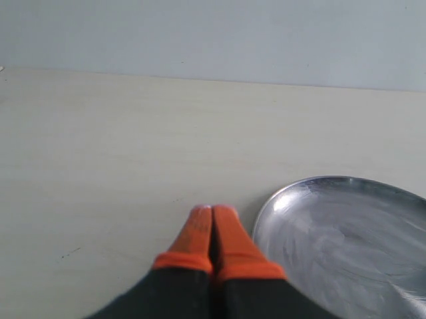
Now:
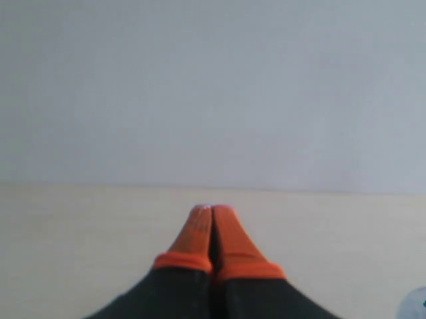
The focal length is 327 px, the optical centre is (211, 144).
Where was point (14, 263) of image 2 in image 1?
[53, 118]
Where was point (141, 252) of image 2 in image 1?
[182, 118]
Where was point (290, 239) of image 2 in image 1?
[345, 117]
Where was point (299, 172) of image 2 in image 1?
[355, 56]
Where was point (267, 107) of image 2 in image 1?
out of view
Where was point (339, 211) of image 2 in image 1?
[399, 99]
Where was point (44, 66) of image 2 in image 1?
out of view
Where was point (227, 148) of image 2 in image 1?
[274, 22]
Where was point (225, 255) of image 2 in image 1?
on the gripper
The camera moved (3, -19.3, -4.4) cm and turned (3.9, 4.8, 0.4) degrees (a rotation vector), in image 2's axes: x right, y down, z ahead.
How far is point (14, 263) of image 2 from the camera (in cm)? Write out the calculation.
Match in image 1: (53, 118)
Lens distortion: small
With the camera's turn undone = (53, 118) rotated by (-3.9, -4.8, -0.4) degrees = (18, 141)
Disparity in y = 141 - 263 = -122 px
Pixels from centre = 141 - 144 = -3 px
Depth = (focal length · move down - pixels from centre · move ahead) / disparity = (327 · (-19.3) - (-3) · (-4.4)) / (-122) = (-6311.1 - 13.2) / (-122) = -6324.3 / (-122) = 51.8 cm
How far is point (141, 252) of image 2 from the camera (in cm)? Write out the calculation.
Match in image 1: (182, 118)
Lens distortion: small
With the camera's turn undone = (182, 118) rotated by (-3.9, -4.8, -0.4) degrees = (154, 140)
Disparity in y = 140 - 252 = -112 px
Pixels from centre = 140 - 144 = -4 px
Depth = (focal length · move down - pixels from centre · move ahead) / disparity = (327 · (-19.3) - (-4) · (-4.4)) / (-112) = (-6311.1 - 17.6) / (-112) = -6328.7 / (-112) = 56.5 cm
